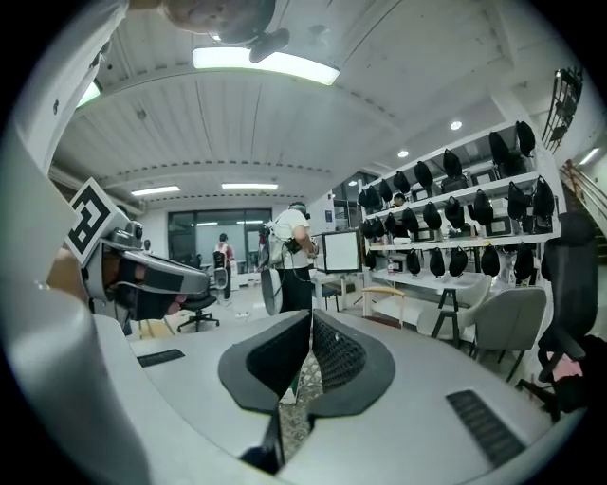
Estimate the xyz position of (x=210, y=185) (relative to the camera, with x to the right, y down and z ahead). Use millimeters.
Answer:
(-2548, -1492, 3150)

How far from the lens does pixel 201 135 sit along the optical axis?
156.9 centimetres

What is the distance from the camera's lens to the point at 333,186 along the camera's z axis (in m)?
3.69

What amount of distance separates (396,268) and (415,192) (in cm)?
92.2

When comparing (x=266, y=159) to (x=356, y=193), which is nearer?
(x=266, y=159)

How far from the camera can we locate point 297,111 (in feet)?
4.84

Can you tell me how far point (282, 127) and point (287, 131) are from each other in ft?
0.38

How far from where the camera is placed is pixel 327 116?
157.3 cm

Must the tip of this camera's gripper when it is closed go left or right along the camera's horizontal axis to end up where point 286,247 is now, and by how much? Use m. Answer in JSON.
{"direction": "left", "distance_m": 0.172}

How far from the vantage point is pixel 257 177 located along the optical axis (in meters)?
3.15

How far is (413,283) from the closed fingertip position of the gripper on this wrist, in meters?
1.62

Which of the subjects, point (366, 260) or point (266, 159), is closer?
point (366, 260)

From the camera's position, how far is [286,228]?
1.19 metres

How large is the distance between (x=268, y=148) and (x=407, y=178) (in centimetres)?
219.7

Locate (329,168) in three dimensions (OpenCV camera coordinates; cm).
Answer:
(47.2, -169.5, 302.9)

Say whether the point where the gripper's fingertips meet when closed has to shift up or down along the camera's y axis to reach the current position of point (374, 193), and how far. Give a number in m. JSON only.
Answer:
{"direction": "up", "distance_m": 0.664}

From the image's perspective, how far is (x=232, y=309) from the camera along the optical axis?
8.062ft

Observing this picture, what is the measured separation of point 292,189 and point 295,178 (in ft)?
2.45

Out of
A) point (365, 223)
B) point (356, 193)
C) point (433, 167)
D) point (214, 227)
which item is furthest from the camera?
point (356, 193)

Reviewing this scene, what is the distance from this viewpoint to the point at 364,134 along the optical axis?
1.92 m

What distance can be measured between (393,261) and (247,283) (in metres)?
4.03

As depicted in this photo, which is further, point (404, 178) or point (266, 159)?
point (266, 159)

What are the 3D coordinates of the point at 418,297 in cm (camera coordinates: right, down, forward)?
(155.7, 78.3, 167.5)

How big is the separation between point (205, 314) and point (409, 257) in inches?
115.08

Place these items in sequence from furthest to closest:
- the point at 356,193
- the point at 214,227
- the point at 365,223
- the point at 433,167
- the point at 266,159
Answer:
the point at 356,193
the point at 214,227
the point at 266,159
the point at 365,223
the point at 433,167

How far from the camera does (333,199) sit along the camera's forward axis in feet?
18.09

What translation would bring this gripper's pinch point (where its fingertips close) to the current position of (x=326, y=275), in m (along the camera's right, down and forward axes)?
(0.207, 0.307, 1.458)
